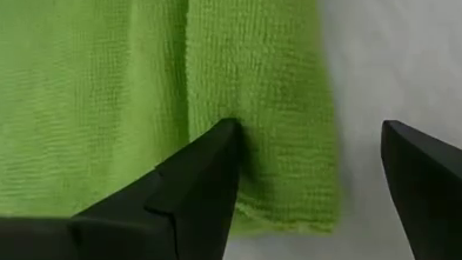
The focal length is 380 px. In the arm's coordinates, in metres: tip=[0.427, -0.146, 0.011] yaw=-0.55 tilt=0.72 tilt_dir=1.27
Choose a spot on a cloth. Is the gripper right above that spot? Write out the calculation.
Cloth: pixel (111, 21)
Where the gripper would land: (315, 143)
Offset right in the image ≈ -0.076 m
Offset up in the image ≈ 0.050 m
Image right, in the arm's axes = (cos(yaw), sin(yaw)) = (cos(-0.55), sin(-0.55)) = (0.853, -0.523)
Image up, in the arm's axes = (-sin(yaw), cos(yaw)) = (0.523, 0.853)
Move = offset right × image right + offset up × image up = -0.076 × (0.853, -0.523) + 0.050 × (0.523, 0.853) = (-0.039, 0.082) m
New position = tip + move = (0.427, -0.146) + (-0.039, 0.082) = (0.388, -0.064) m
Distance to move = √((-0.039)² + 0.082²) = 0.091 m
Lined up (within 0.02 m)? 0.091 ≥ 0.02, so no
